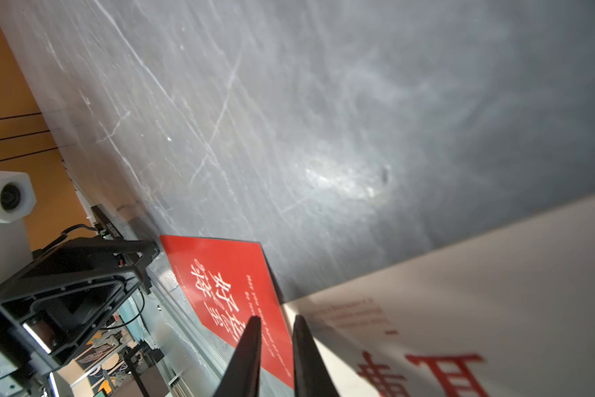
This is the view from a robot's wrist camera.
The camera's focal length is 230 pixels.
Along the approach direction, how far must the gripper still advance to reach the red card at x=220, y=269 (meters)? No need to be exact. Just the number.
Answer: 0.04
In image terms, is the red card at x=220, y=269 left of the end effector? Yes or no?
Answer: Yes.
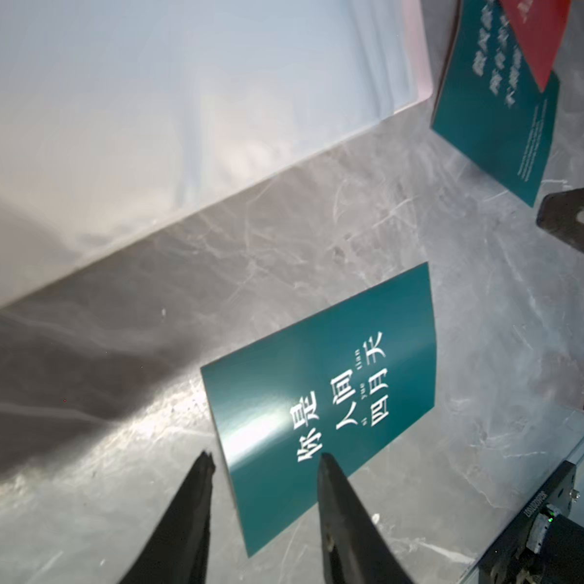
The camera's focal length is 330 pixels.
Along the approach direction, how far must the gripper still advance to reach the red card at x=532, y=25 (meters)? No need to be exact. Just the number.
Answer: 0.20
In image terms, is the red card at x=532, y=25 left of the end effector? Yes or no?
Answer: No.
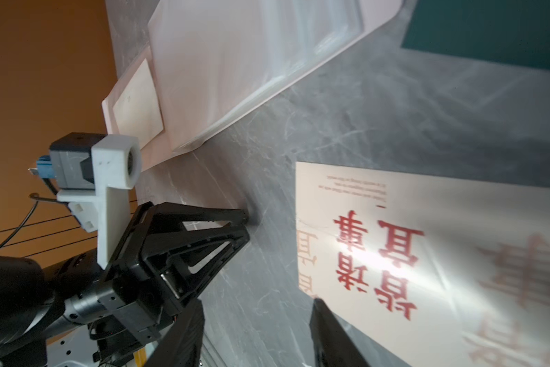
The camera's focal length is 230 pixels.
Along the approach direction, how far must the gripper still advance to reach the white card at x=455, y=266 (meters)? No need to be exact. Just the number.
Answer: 0.01
In image terms, is the white card at x=455, y=266 left of the end effector? Yes or no?
Answer: No.
